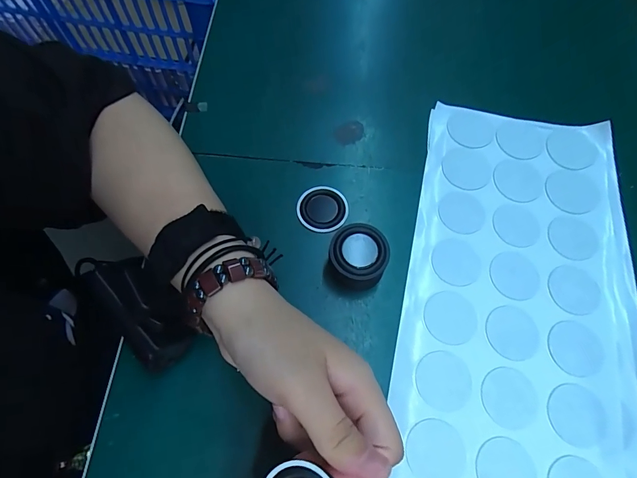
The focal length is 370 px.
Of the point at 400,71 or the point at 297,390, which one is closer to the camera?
the point at 297,390

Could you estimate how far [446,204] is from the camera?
283mm

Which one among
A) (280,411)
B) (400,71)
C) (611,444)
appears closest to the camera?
(280,411)

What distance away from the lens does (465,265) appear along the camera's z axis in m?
0.264

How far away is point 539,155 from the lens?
301mm

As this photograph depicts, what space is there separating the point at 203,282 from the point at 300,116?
26.89 inches

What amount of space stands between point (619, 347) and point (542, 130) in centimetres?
17.6

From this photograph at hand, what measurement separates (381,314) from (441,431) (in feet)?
0.256

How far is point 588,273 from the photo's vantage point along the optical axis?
26.3 cm

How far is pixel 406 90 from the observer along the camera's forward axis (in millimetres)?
798

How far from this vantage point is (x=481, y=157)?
0.300 m

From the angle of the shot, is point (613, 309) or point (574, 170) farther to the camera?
point (574, 170)

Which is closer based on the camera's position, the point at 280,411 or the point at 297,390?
the point at 297,390

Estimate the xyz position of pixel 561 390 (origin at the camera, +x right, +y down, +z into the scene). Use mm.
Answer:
(154, 96, 234)

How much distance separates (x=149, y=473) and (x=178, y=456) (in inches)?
0.70

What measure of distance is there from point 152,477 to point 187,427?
0.032 m

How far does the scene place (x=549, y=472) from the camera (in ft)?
0.711

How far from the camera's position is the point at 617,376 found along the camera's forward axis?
0.237 m

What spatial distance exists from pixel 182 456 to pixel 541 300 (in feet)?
0.842

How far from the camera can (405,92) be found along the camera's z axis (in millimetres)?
801

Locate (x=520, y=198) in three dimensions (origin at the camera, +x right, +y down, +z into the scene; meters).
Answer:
(0.158, -0.031, 0.288)

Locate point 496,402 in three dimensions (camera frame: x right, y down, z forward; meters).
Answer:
(0.111, 0.103, 0.230)

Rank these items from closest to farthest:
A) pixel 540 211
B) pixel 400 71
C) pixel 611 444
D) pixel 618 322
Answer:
pixel 611 444 → pixel 618 322 → pixel 540 211 → pixel 400 71
